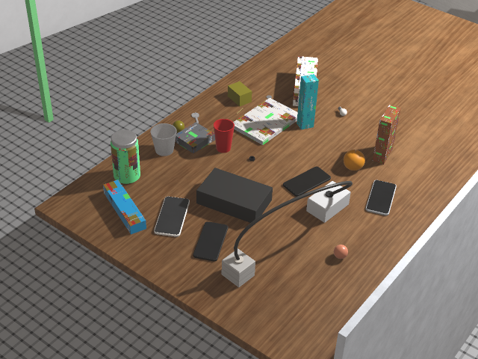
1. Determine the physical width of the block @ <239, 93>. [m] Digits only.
0.09
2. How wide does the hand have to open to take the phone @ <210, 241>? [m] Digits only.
0.07
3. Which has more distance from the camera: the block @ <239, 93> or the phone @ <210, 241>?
block
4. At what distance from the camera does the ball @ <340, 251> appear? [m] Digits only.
2.22
